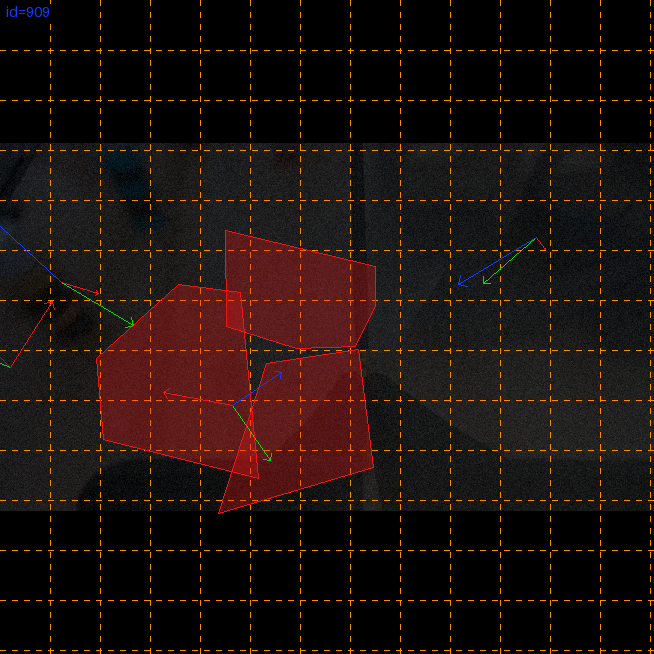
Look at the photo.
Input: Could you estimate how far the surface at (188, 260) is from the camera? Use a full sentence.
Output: Looking through the camera, the surface at (188, 260) is about 34.1cm away.
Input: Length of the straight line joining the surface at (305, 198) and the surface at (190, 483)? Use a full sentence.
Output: The Euclidean distance from the surface at (305, 198) to the surface at (190, 483) measures 39.8cm.
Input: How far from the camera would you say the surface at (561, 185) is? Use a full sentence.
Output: From the viewpoint of this photo, the surface at (561, 185) is 34.9cm away.
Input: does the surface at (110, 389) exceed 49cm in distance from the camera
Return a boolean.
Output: False
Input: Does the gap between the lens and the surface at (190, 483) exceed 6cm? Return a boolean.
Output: False
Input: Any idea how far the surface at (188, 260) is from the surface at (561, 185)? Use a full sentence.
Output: Measured point to point, the surface at (188, 260) and the surface at (561, 185) are 38.2cm apart.
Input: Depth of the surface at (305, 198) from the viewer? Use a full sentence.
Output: In camera coordinates, the surface at (305, 198) has a depth of 39.8cm.
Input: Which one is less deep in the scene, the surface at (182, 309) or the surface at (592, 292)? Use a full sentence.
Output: Between the surface at (592, 292) and the surface at (182, 309), the nearer to the camera turns out to be the surface at (592, 292).
